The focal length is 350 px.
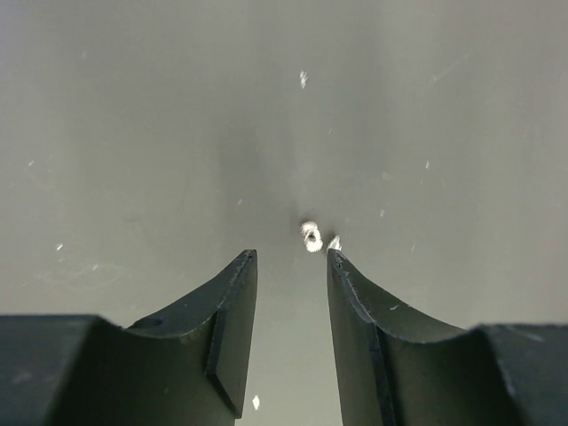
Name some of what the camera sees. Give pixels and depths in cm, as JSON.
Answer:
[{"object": "dark table", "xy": [133, 133], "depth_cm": 17.4}]

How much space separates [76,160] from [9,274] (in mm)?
75

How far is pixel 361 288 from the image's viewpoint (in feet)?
0.323

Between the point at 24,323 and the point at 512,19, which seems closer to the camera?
the point at 24,323

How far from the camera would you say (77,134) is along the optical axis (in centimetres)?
17.3

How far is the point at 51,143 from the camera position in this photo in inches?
6.82

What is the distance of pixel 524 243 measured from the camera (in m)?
0.191

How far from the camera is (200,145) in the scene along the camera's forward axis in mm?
176

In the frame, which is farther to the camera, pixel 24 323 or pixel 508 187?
pixel 508 187

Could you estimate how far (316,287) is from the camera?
0.193m

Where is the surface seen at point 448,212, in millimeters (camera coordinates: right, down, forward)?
(86, -1, 186)

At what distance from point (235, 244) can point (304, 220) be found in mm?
39

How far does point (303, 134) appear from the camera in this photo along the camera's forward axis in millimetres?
176

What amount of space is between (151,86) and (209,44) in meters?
0.035

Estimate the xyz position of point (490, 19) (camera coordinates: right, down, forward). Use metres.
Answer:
(0.098, -0.094, 0.167)

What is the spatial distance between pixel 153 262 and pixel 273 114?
0.101m

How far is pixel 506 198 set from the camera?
18.6cm

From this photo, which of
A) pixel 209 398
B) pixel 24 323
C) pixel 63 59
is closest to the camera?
pixel 24 323
